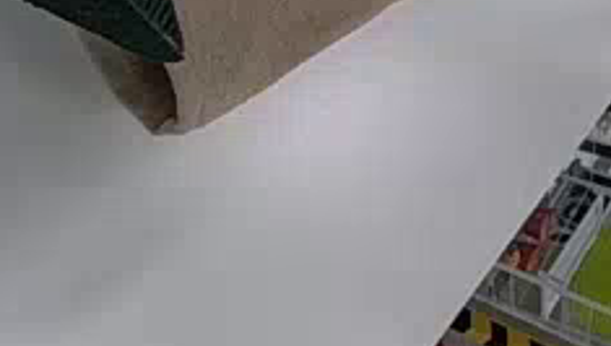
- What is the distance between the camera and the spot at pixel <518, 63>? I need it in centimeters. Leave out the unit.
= 61.5
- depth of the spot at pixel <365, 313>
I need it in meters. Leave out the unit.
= 0.532
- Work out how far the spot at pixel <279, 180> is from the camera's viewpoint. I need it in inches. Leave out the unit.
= 15.9
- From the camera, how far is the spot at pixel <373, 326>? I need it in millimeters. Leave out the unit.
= 549
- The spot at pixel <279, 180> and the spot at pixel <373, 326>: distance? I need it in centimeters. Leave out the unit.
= 22.2
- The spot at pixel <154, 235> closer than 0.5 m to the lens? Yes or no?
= Yes.
